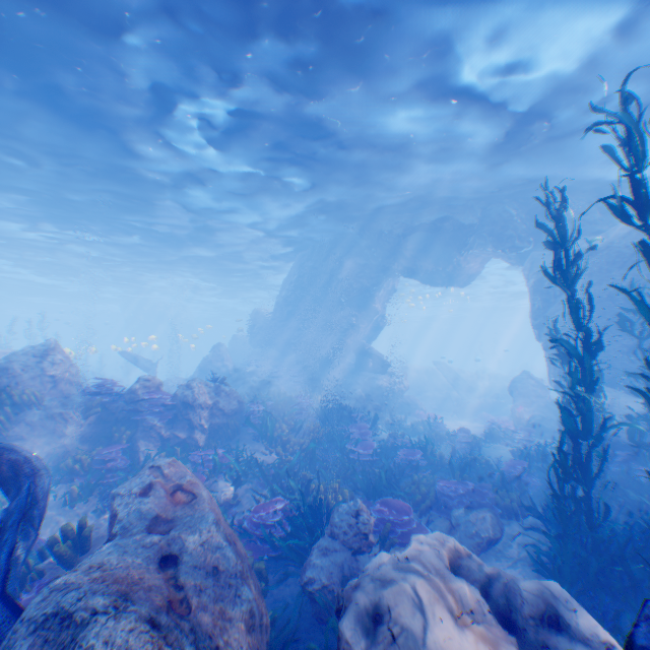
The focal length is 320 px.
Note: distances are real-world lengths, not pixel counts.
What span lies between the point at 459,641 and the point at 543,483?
1100 cm

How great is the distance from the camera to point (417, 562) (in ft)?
12.4

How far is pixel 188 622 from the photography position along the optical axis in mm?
3479

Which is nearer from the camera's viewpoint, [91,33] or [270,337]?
[91,33]

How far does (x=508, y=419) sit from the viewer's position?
20.3 m

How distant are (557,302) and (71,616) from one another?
1904 centimetres

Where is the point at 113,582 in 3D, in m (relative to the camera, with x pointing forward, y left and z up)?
(3.51, 2.29, -2.78)

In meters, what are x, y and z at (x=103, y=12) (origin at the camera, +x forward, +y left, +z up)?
(8.10, 5.53, 7.79)

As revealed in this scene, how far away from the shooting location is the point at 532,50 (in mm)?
8891

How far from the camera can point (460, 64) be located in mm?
9359

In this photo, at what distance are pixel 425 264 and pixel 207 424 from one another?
1658 cm

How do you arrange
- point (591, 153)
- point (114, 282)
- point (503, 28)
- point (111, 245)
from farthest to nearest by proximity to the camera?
point (114, 282), point (111, 245), point (591, 153), point (503, 28)

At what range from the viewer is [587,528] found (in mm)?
6180

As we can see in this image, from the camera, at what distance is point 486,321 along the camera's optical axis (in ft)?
248

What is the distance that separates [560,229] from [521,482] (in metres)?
8.48

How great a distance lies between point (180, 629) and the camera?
10.6 feet

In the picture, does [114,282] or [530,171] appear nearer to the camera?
[530,171]

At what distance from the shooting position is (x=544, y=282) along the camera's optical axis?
1672 centimetres

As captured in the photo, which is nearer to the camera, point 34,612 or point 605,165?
point 34,612

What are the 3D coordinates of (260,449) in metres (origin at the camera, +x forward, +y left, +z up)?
(11.80, 2.34, -4.52)

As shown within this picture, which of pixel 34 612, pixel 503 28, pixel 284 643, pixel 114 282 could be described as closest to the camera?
pixel 34 612

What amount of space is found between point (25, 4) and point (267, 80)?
5926 millimetres

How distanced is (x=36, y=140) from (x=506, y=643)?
1975 cm
